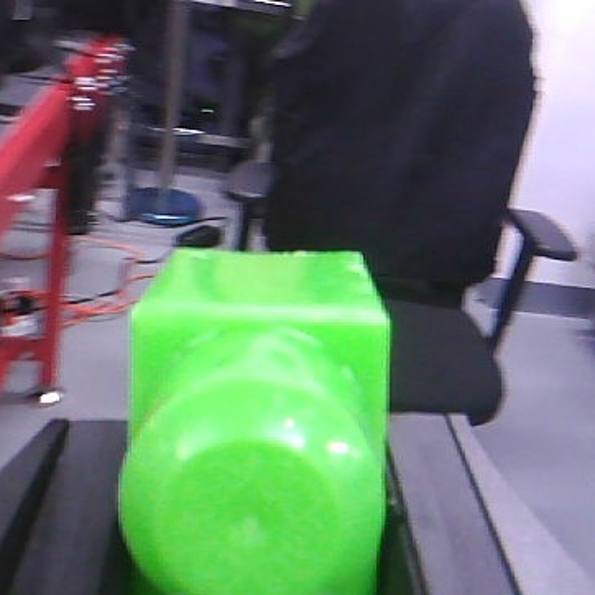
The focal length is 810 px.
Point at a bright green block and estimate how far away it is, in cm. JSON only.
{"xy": [252, 498], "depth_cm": 8.3}
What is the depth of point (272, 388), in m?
0.087
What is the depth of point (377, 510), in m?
0.088
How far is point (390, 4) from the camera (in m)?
1.664
